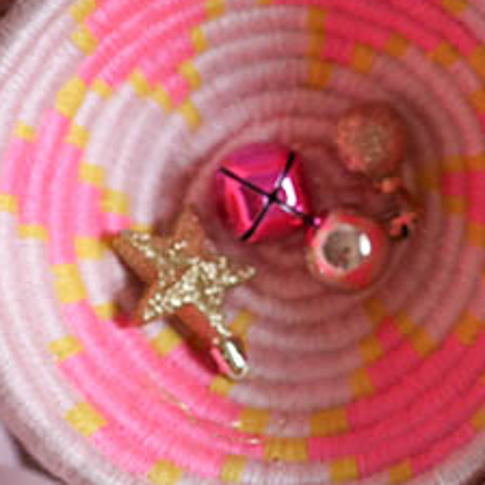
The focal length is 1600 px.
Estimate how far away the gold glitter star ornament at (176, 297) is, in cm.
59.4
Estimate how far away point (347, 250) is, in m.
0.606
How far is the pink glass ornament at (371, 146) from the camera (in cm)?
61.5
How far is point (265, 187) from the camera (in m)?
0.606
